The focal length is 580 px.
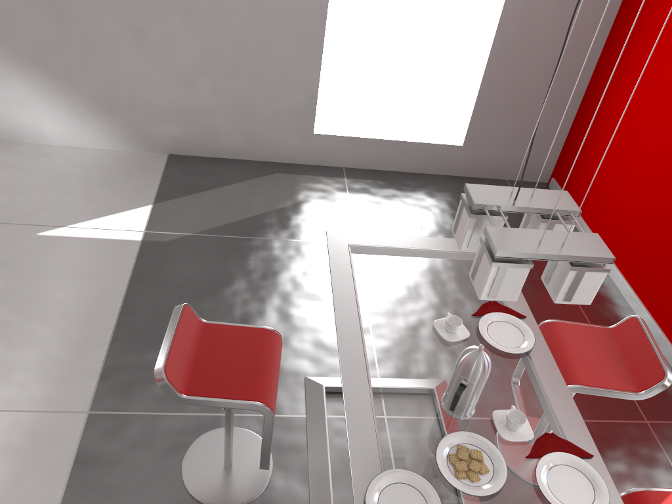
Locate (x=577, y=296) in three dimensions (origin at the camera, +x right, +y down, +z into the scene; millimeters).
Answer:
(609, 111, 1465)

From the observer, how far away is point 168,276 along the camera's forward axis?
369 centimetres

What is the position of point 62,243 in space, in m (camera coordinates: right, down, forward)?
(-1.79, -0.06, 3.82)

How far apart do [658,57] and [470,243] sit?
3.24m

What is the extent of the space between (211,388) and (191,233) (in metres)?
2.10

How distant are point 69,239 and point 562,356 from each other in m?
3.09

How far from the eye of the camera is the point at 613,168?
4.38 m

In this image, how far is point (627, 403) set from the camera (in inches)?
132

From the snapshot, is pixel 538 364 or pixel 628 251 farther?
pixel 628 251

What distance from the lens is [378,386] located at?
193 cm

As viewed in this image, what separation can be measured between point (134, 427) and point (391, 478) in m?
1.63

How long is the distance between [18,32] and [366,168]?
285 centimetres

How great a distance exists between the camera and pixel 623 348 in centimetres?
260

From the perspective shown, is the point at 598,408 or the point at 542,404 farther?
the point at 598,408

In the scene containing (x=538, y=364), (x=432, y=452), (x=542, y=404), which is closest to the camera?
(x=432, y=452)

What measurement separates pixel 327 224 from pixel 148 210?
1.31 metres

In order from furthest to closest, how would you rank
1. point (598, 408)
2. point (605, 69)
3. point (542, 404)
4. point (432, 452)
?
point (605, 69), point (598, 408), point (542, 404), point (432, 452)

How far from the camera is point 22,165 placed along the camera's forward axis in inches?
176

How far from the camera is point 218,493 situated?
8.52 feet

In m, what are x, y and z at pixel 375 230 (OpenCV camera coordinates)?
(0.30, -0.17, 4.40)

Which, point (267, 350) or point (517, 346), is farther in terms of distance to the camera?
point (267, 350)

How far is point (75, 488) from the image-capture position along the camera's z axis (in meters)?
2.54

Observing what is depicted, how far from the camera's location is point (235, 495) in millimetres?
2600
